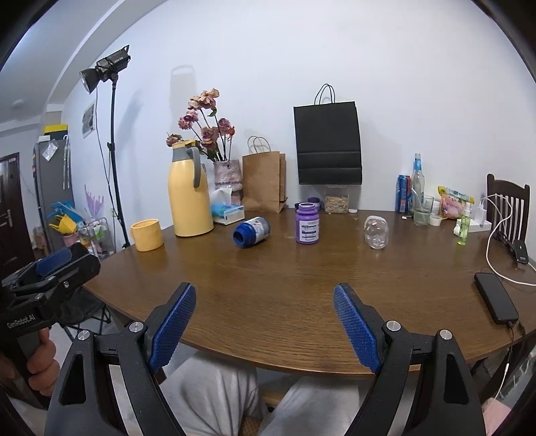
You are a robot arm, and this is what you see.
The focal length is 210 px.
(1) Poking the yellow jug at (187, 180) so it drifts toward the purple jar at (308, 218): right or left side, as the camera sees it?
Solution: left
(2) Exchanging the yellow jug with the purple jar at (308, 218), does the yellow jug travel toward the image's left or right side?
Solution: right
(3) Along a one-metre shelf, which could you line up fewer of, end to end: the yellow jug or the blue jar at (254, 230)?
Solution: the yellow jug
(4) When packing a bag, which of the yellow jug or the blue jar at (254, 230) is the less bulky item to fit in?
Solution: the blue jar
